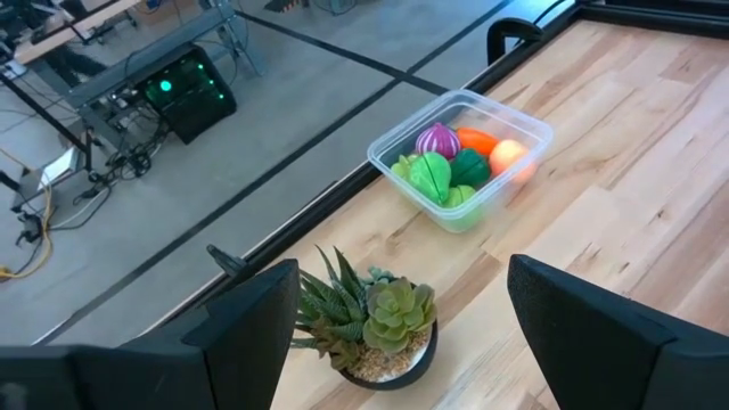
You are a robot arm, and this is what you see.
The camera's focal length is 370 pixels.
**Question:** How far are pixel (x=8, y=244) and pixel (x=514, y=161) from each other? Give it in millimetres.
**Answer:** Just about 3345 millimetres.

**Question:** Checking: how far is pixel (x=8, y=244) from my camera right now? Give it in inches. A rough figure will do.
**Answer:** 98 inches from the camera.

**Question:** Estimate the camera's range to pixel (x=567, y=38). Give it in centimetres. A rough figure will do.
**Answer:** Estimated at 62 centimetres.

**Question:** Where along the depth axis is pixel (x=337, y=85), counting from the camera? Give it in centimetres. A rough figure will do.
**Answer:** Estimated at 251 centimetres.

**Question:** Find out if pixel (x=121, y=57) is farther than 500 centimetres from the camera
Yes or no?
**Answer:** No.

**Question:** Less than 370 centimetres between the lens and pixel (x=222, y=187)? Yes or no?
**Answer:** Yes.

